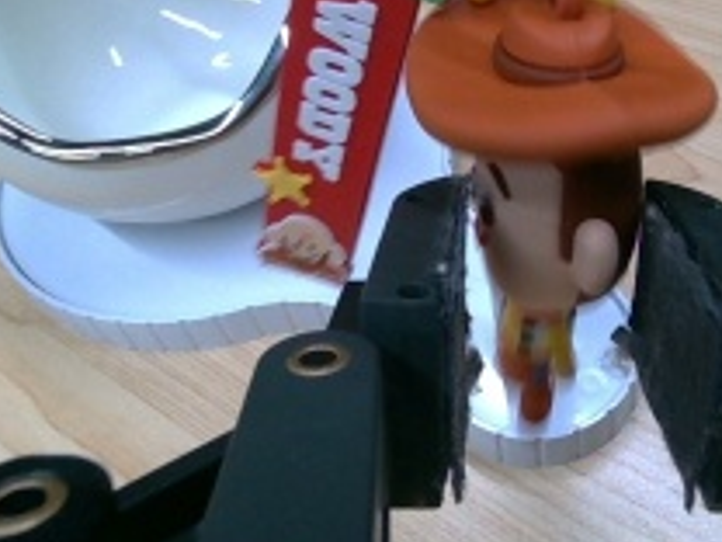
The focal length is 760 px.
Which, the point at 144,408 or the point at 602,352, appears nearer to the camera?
the point at 602,352

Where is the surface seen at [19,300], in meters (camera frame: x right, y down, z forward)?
(-0.111, 0.009, 0.274)

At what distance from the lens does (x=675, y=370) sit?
3.31 inches

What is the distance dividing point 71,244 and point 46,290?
1.8 cm

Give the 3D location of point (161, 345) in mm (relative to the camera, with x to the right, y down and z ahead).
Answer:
(-59, 22, 245)

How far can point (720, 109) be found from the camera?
256mm

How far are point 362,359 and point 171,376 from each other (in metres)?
0.177

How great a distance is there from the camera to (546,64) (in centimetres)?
8.5

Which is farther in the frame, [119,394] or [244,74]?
[244,74]

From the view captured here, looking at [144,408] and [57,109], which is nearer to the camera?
[144,408]

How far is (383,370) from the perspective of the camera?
3.07 inches

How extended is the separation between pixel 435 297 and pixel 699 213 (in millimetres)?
36

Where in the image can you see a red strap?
(352, 29)

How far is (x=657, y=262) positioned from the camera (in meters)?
0.090

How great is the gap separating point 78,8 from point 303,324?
0.132 meters

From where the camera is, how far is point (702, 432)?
2.97 inches

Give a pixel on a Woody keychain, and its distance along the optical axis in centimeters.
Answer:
(557, 133), 8.2 centimeters

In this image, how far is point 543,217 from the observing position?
0.091 metres

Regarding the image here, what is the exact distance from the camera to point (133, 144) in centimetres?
20.1
